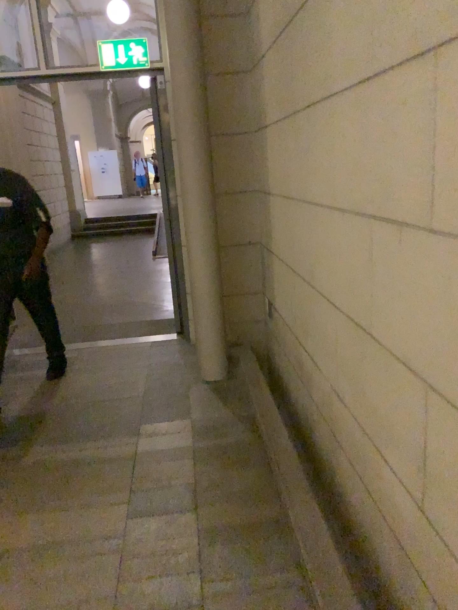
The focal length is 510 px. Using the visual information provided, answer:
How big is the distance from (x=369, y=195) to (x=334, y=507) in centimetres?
150

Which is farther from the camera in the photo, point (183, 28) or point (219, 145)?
point (219, 145)

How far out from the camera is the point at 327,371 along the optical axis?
2305 millimetres

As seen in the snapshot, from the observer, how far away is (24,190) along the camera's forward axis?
318cm

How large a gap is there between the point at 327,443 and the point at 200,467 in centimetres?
63

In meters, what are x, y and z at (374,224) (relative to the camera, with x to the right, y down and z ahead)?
(0.45, -0.23, 1.56)

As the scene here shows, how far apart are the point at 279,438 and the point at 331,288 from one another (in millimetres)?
937

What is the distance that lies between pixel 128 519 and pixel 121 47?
325 cm

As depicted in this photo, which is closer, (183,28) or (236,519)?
(236,519)

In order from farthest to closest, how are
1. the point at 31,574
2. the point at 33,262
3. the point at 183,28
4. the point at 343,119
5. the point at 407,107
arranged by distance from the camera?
the point at 33,262, the point at 183,28, the point at 31,574, the point at 343,119, the point at 407,107

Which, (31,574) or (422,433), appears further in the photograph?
(31,574)

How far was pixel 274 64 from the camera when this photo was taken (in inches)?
106

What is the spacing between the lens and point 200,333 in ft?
11.1

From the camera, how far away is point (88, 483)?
2418 mm

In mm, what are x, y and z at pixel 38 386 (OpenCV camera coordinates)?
(-1351, 625, 3596)

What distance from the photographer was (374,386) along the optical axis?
171cm

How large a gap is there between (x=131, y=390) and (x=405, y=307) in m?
2.40

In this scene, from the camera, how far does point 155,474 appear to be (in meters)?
2.46

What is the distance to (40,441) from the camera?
284 cm

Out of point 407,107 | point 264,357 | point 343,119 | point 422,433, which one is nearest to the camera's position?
point 407,107

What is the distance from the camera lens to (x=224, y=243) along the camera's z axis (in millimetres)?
3879

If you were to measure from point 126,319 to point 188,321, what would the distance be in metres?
1.47

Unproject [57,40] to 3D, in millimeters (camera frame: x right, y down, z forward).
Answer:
(-1260, -1905, 3729)
